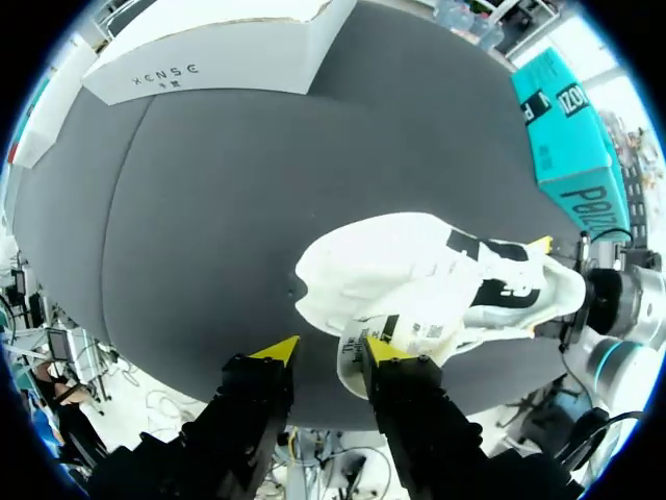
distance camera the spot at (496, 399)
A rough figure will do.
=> 24 cm
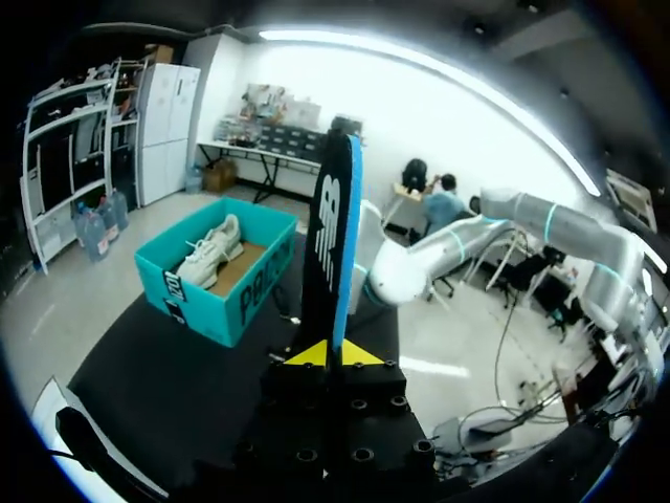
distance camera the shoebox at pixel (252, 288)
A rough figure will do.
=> 45 cm
